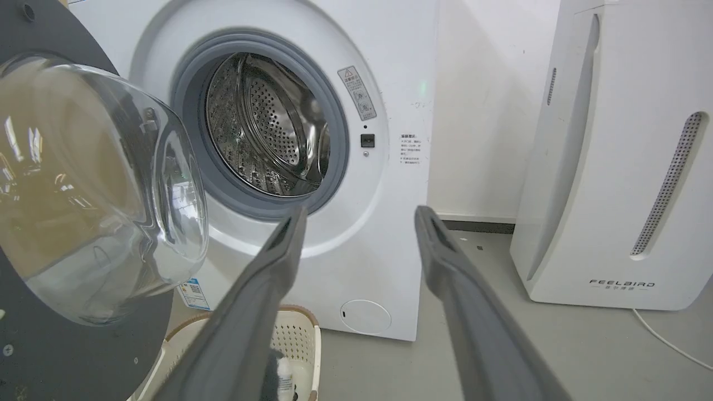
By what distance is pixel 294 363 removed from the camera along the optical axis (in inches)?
22.12

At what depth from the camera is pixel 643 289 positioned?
61.0cm

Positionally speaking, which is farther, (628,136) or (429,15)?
(628,136)

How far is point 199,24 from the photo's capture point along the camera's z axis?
408 mm

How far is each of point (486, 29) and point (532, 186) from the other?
44.5 cm

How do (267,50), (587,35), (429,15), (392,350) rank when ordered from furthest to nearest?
1. (392,350)
2. (587,35)
3. (267,50)
4. (429,15)

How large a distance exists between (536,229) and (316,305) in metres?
0.568

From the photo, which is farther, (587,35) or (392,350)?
(392,350)

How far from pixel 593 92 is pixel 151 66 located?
779mm

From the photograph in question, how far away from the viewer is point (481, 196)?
942 mm

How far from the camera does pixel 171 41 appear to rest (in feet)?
1.415

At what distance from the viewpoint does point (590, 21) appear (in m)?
0.457

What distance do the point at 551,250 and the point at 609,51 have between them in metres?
0.412

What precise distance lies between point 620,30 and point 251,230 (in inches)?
29.68

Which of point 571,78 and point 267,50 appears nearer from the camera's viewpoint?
point 267,50

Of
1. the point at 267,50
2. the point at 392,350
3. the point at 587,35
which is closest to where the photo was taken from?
the point at 267,50

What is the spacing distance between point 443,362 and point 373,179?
44.1cm

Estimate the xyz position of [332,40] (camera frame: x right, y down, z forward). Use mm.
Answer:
(-32, -223, 384)

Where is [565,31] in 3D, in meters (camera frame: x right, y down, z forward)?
(0.434, -0.346, 0.547)

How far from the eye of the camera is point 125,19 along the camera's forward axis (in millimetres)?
414

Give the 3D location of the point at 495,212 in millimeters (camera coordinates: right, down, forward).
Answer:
(490, 49, 957)

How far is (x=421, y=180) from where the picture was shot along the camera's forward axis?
1.414 ft

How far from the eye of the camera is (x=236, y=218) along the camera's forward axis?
1.864 feet
